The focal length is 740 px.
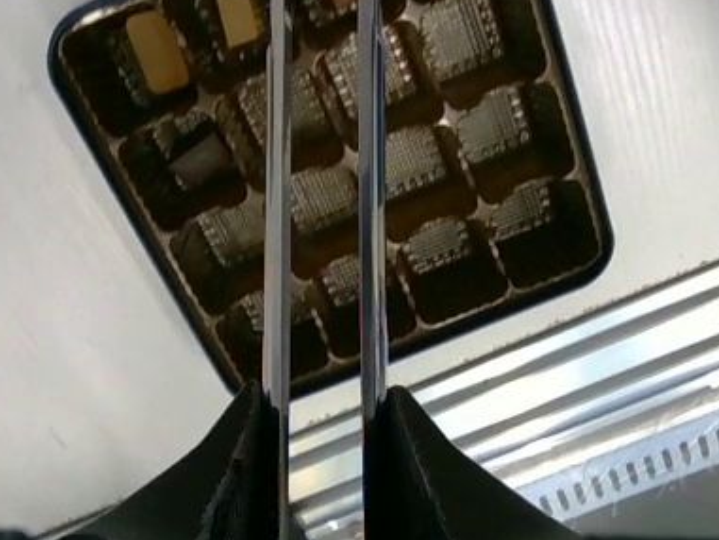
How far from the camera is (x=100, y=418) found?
39.9 centimetres

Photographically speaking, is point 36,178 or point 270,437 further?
point 36,178

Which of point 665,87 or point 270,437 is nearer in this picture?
point 270,437

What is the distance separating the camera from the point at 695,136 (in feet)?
1.19

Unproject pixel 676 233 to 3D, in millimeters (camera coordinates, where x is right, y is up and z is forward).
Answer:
(161, 18, 382)

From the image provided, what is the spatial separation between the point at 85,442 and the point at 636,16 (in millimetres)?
353

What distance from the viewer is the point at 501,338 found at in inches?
15.73

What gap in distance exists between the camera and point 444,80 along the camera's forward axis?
13.05 inches

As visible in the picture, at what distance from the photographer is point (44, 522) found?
42.4 centimetres

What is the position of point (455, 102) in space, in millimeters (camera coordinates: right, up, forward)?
(38, 67, 303)

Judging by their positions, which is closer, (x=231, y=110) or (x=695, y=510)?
(x=231, y=110)

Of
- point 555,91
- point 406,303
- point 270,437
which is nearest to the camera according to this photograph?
point 270,437

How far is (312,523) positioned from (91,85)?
0.910ft

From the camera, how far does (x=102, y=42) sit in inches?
11.81

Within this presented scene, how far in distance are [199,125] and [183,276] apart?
0.06m

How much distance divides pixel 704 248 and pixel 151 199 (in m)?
0.28

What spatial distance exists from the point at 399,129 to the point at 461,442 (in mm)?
198

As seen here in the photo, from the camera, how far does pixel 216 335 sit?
32.7 cm

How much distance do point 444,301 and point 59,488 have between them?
0.817 feet

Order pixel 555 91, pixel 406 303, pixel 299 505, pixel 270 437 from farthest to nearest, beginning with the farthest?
pixel 299 505 > pixel 406 303 > pixel 555 91 > pixel 270 437

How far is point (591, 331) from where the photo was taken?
401mm

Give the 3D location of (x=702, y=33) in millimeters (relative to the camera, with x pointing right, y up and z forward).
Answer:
(156, 107, 344)

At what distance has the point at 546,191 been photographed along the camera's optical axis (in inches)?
14.24
